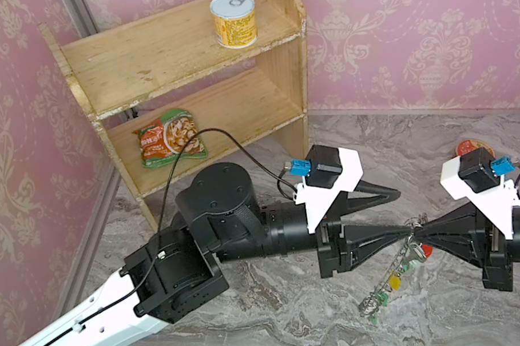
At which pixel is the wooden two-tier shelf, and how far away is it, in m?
(175, 93), 0.689 m
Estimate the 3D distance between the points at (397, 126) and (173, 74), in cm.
69.8
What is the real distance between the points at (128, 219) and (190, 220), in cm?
73.2
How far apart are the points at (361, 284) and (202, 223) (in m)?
0.605
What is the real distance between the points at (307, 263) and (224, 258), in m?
0.513
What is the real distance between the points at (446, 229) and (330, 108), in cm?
84.0
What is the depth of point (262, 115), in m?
0.938
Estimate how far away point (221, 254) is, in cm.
44.2
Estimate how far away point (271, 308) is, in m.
0.873
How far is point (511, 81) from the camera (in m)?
1.194
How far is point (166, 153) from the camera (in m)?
0.861
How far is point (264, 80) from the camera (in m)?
1.013
